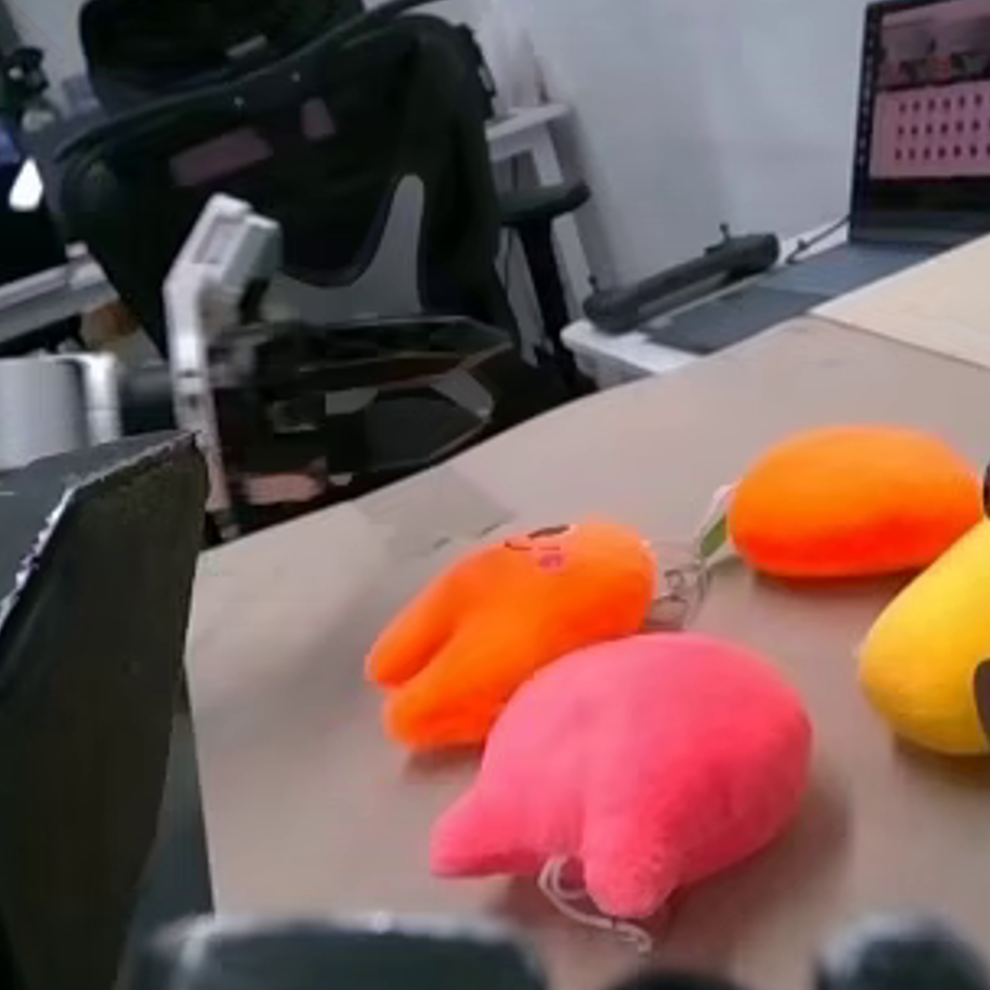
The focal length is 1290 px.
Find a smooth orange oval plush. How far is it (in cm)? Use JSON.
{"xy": [848, 499], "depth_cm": 43.8}
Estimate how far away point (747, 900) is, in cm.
32.2
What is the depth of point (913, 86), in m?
1.116
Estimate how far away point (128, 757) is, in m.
0.078
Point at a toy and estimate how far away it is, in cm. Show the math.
Pixel: (538, 597)
Edges: (386, 712), (635, 534)
Apparent size = √((635 - 386)² + (712 - 534)²) = 306 px
Real size ≈ 10.6 cm
Depth = focal length × real size / apparent size = 1290 × 10.6 / 306 = 44.7 cm
